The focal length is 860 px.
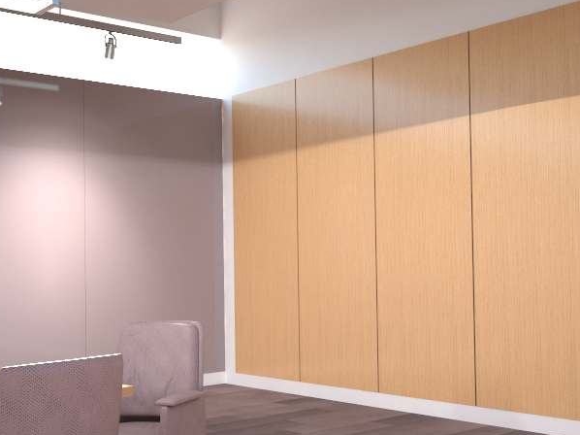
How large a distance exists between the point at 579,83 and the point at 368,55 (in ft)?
7.29

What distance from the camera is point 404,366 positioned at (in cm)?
711

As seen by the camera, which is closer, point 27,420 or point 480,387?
point 27,420

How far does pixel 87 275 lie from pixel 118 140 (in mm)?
1353

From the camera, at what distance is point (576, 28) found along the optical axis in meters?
5.88

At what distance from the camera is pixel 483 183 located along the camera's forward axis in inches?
256

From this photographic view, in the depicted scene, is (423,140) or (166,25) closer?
(423,140)

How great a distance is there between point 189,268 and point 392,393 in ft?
9.16

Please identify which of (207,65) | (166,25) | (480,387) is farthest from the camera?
(207,65)

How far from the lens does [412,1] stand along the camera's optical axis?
7156 mm

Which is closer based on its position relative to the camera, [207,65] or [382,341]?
[382,341]

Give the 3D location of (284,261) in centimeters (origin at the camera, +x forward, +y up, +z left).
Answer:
(843, -43, 5)

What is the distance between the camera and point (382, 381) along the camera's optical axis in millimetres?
7312

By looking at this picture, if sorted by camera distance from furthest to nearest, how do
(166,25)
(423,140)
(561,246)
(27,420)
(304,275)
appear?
(166,25), (304,275), (423,140), (561,246), (27,420)

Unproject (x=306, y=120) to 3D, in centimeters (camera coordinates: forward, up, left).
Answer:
(822, 92, -16)

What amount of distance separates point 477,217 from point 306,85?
246cm

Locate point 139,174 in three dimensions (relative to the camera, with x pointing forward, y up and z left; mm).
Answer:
(8723, 426, 1488)

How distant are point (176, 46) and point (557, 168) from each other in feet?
16.1

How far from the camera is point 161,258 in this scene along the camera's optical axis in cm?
883

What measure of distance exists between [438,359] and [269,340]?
7.46 feet

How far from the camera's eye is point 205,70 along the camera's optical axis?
9.65 m

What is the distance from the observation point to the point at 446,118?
6.81 metres

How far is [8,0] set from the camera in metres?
3.86
